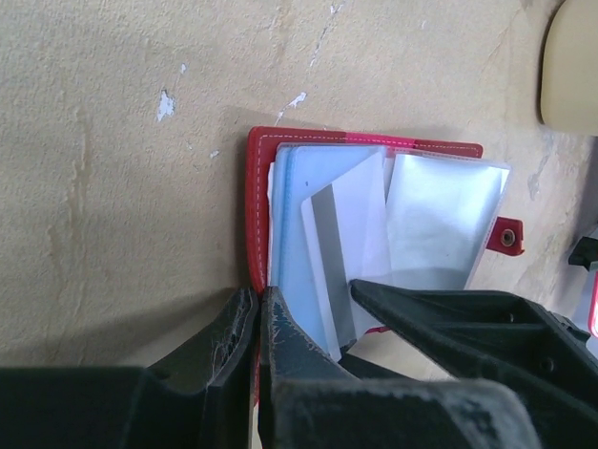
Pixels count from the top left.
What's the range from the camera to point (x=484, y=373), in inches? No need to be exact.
6 in
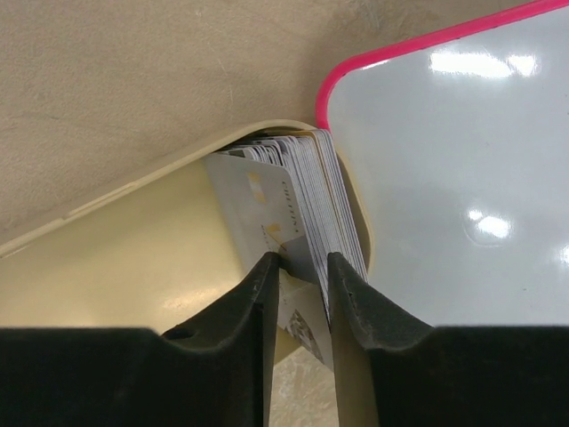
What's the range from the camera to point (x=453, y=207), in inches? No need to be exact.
8 in
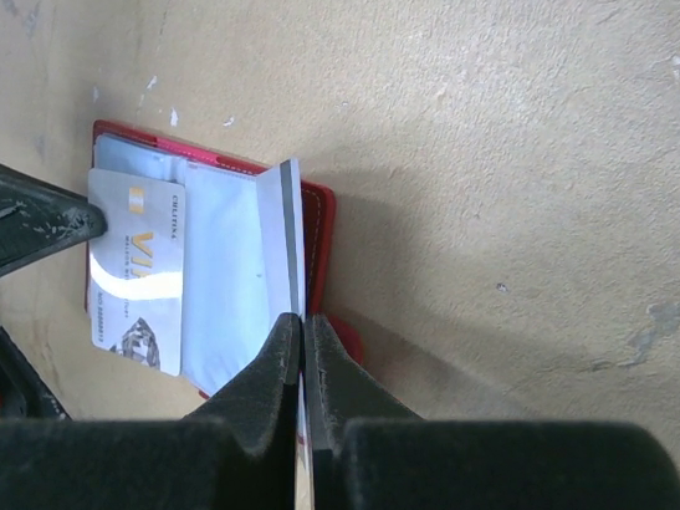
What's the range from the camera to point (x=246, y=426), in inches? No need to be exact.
3 in
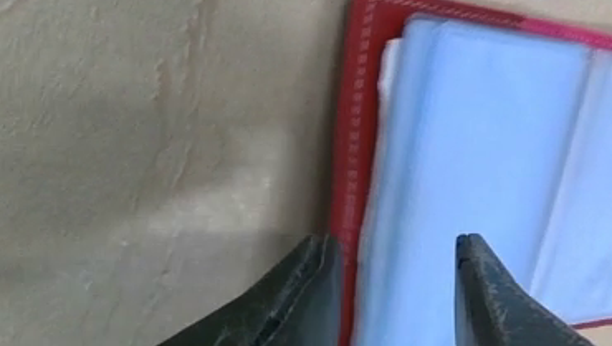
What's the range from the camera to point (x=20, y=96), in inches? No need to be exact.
6 in
